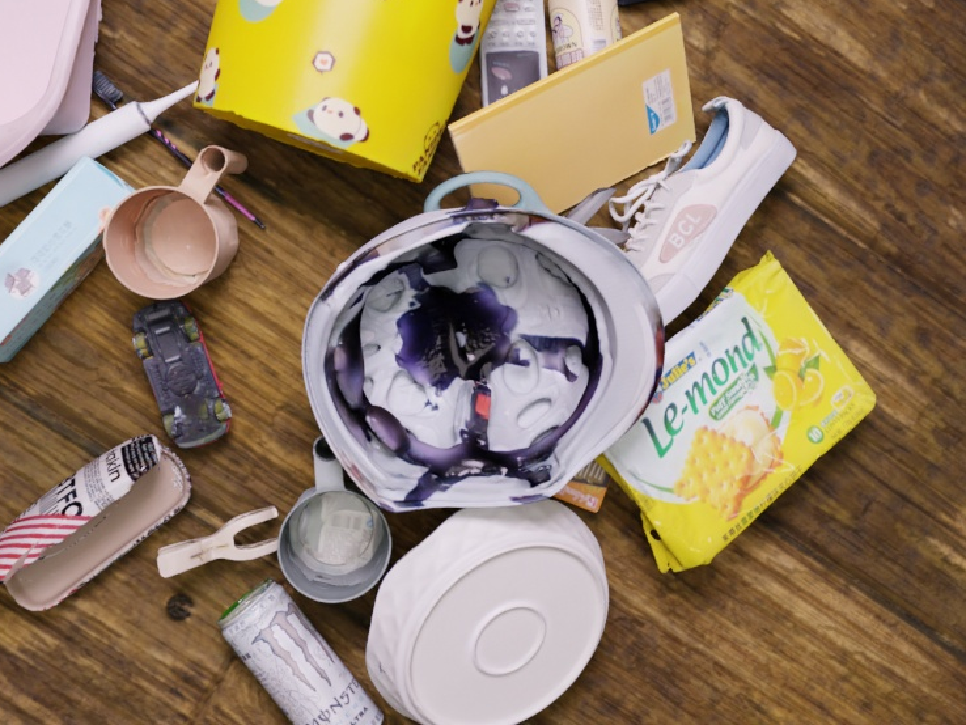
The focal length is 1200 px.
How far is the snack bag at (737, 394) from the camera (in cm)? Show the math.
Edges: (633, 501), (824, 324)
Real span ~ 21.6 cm
Span in the image = sqrt((824 - 633)**2 + (501 - 324)**2) = 260 px
Distance = focal length * real span / span in the image = 1200 * 21.6 / 260 = 99.7 cm
